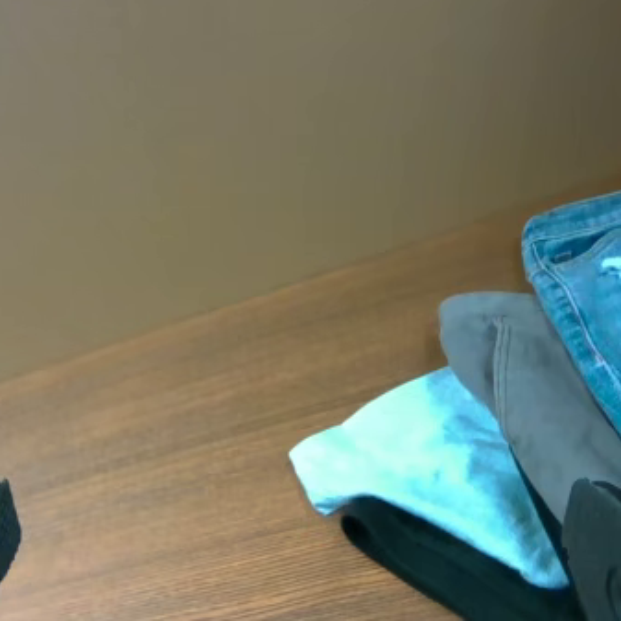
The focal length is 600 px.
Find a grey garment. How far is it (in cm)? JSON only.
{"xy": [511, 363], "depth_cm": 31.1}
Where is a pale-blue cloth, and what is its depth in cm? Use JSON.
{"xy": [417, 454], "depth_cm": 34.6}
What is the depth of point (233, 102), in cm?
55.5
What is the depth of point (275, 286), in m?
0.645
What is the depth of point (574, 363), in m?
0.315
